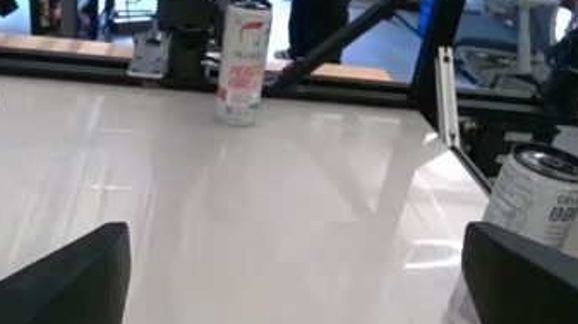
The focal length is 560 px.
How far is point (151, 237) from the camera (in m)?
0.519
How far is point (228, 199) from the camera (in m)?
0.596
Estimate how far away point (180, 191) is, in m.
0.595
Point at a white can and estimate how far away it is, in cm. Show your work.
Pixel: (247, 19)
Edges: (235, 123), (250, 1)
Span in pixels = sqrt((250 - 235)^2 + (123 - 1)^2) = 123 px
Physical span: about 16.5 cm
Distance from the camera = focal length * physical span / span in pixels = 560 * 16.5 / 123 = 75.1 cm
